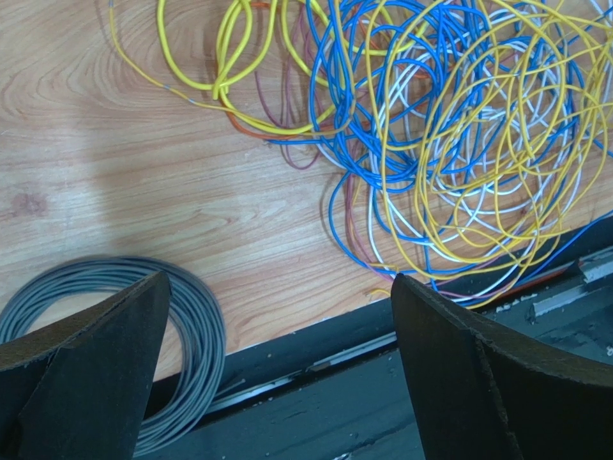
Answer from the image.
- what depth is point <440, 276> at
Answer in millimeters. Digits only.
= 293
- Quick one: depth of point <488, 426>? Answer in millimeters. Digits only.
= 81
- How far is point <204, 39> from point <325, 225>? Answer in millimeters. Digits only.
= 123
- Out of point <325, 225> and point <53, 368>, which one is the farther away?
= point <325, 225>
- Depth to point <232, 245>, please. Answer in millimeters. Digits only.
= 238
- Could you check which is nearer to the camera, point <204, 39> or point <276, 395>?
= point <204, 39>
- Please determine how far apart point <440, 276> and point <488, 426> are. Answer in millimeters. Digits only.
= 219
